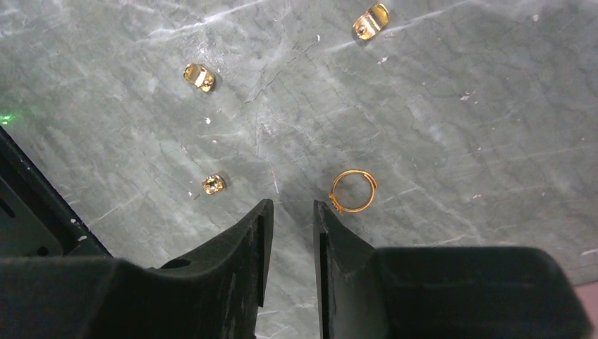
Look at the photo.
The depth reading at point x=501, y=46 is 121 mm.
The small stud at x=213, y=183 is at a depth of 164 mm.
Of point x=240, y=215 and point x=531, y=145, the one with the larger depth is point x=240, y=215.
